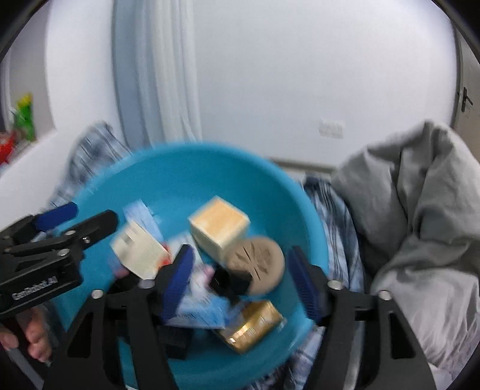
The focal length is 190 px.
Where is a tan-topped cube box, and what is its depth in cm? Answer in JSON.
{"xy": [219, 223], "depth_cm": 23.4}
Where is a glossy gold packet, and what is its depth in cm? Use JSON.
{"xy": [250, 327], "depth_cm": 12.6}
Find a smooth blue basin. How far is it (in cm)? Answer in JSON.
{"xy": [192, 171], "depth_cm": 30.4}
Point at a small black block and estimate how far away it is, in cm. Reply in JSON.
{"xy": [229, 280], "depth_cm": 18.4}
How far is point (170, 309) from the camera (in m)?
0.067
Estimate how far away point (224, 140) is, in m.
1.260
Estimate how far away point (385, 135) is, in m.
0.944
